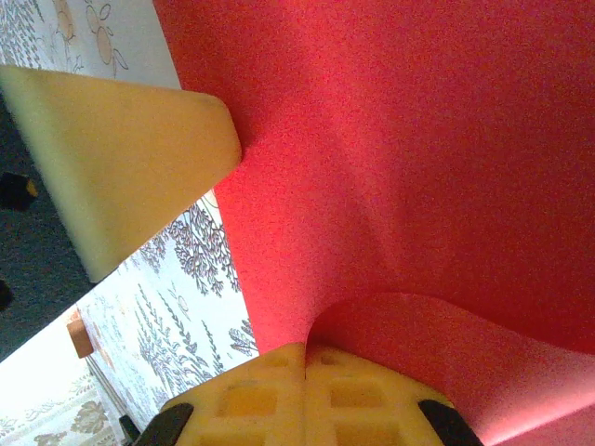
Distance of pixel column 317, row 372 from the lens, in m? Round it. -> That's 0.07m.
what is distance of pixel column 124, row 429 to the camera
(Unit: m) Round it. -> Somewhere near 0.43m.
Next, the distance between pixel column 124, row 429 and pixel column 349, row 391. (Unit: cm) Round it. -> Around 47cm, point to point.
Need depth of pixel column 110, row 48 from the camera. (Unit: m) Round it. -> About 0.12m from the camera.
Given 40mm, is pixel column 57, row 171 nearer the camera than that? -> nope
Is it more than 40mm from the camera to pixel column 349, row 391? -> yep
